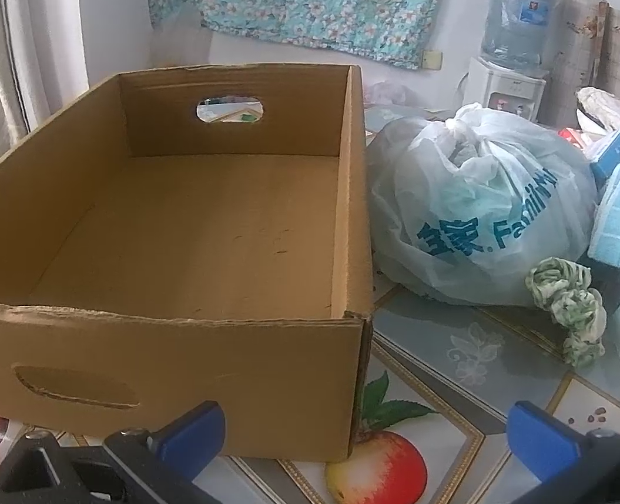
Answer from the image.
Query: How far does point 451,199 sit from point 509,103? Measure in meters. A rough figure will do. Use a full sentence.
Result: Taking depth into account, point 509,103 and point 451,199 are 1.55 metres apart.
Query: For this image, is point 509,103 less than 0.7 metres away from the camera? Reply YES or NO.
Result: NO.
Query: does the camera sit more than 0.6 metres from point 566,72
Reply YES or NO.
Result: YES.
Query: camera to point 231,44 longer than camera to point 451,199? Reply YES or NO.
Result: YES.
